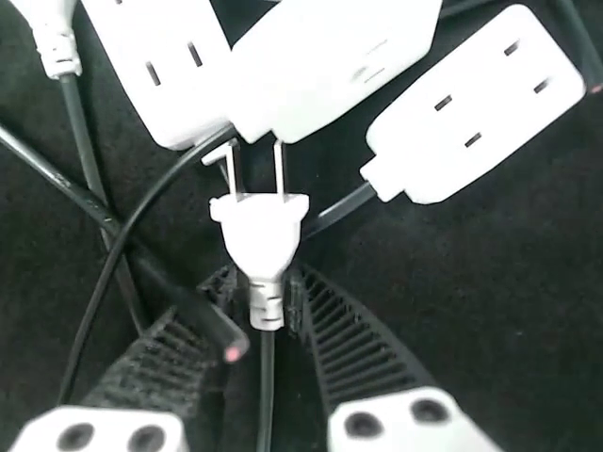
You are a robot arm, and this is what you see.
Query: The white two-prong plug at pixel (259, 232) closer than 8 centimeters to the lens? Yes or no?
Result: No.
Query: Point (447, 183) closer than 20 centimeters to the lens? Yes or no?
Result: Yes.
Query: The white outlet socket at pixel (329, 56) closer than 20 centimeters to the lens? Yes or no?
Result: Yes.
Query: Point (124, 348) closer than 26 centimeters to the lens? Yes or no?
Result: Yes.
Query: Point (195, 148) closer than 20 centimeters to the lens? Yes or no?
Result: Yes.
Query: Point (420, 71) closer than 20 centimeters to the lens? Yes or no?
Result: Yes.
